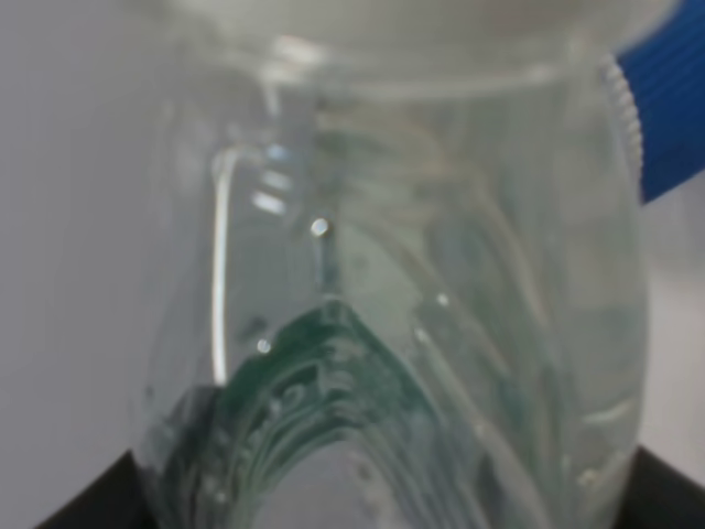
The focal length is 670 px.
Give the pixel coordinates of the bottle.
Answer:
(419, 332)

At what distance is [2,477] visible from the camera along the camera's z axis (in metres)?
0.285
